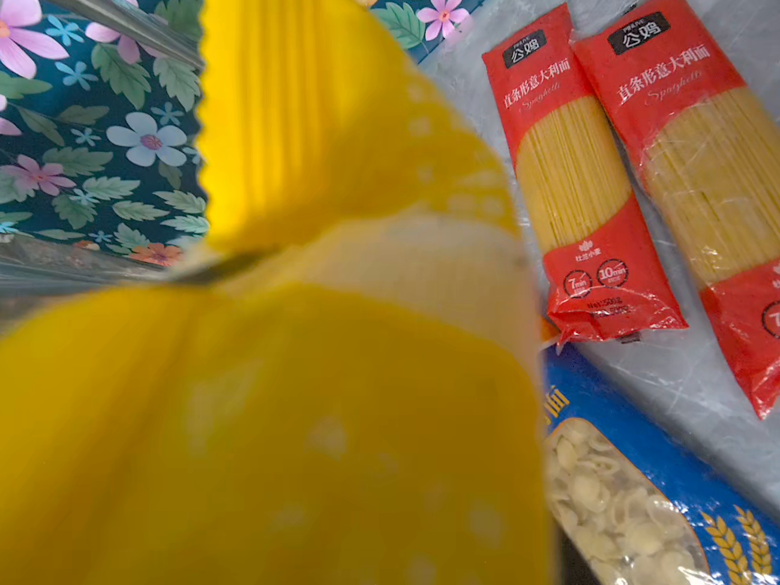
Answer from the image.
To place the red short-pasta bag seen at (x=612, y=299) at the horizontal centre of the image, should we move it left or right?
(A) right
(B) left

B

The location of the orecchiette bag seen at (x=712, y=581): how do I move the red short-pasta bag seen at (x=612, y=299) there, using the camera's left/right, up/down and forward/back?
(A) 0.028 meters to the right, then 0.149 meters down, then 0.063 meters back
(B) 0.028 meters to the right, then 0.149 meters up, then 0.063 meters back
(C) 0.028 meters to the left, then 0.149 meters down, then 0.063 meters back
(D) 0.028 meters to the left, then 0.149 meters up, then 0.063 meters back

A

